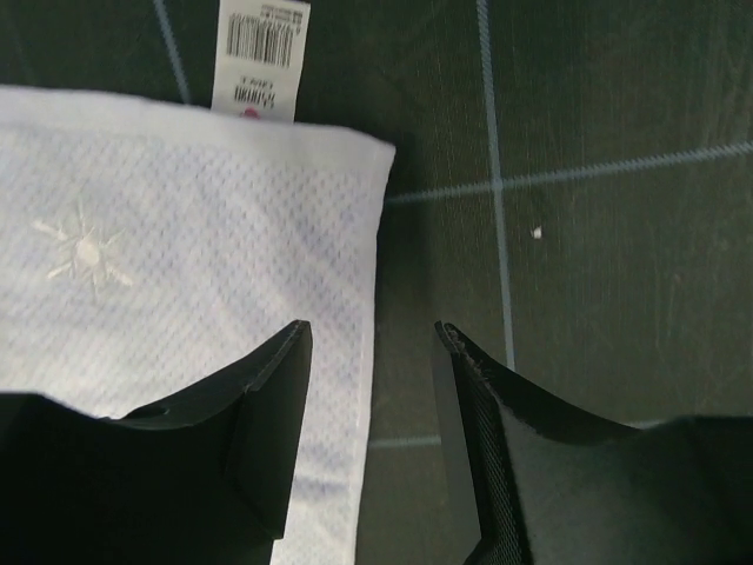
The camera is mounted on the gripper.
Seen from the wrist camera, the barcode tag is offset from the fingertips by 37 mm to the left.
From the end effector fingertips to the white towel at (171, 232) it is 93 mm.
Only counting the approach direction, the barcode tag is forward of the fingertip plane by 79 mm.
